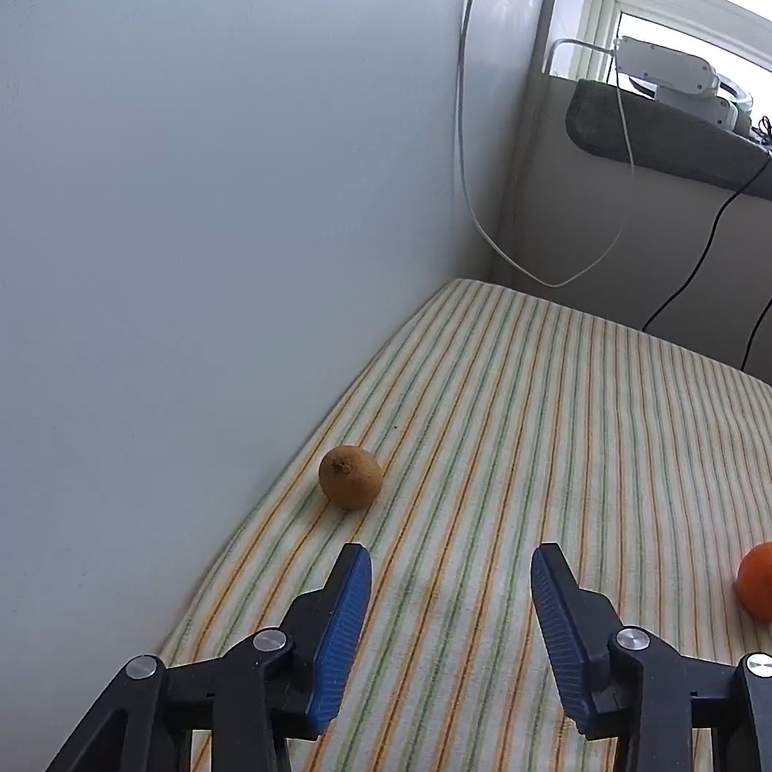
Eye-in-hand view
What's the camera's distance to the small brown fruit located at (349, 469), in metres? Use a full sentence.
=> The distance between the lens and the small brown fruit located at (349, 469) is 0.169 metres.
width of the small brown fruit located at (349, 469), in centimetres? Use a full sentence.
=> A grasp on the small brown fruit located at (349, 469) requires a jaw opening of about 2.5 centimetres.
